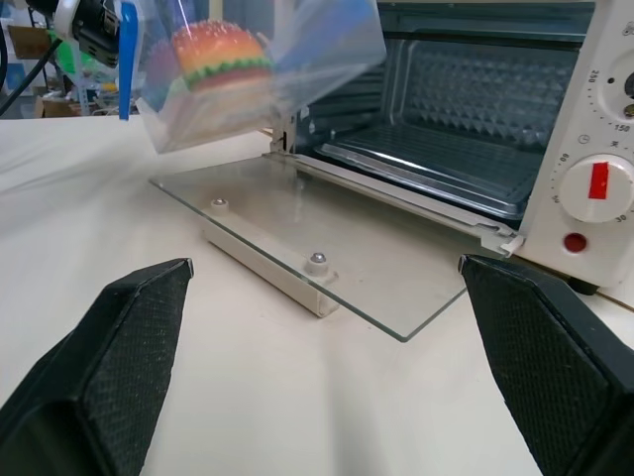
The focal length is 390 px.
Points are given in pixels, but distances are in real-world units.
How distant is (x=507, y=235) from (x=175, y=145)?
0.255 m

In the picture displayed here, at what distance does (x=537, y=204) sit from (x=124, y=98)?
0.328m

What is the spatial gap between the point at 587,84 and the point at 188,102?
244 mm

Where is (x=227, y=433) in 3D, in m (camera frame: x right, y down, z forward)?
(-0.038, 0.087, 0.171)

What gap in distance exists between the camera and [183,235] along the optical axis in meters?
0.328

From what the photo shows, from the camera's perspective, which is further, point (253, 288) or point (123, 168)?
point (123, 168)

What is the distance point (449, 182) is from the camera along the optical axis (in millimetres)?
344

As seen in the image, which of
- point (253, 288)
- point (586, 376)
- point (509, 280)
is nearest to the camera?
point (586, 376)

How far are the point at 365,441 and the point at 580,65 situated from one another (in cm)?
24.6

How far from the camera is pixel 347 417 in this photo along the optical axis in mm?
179

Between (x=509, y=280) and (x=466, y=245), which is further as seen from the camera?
(x=466, y=245)

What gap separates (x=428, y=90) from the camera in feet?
1.590

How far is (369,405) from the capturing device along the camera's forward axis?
186 millimetres

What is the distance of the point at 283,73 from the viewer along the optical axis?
0.861ft

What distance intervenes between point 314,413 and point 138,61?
27.1 centimetres

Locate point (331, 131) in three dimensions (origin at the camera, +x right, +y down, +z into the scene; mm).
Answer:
(22, -120, 445)

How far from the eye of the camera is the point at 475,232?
0.906 feet

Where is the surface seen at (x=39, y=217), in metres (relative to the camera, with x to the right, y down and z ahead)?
(-0.244, -0.017, 0.344)

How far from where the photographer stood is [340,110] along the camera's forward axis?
1.463ft

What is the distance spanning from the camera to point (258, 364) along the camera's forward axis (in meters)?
0.207

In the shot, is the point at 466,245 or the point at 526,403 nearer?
the point at 526,403

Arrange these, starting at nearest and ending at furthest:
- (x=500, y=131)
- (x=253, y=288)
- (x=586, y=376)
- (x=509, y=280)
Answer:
(x=586, y=376) < (x=509, y=280) < (x=253, y=288) < (x=500, y=131)

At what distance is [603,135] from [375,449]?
0.730 feet
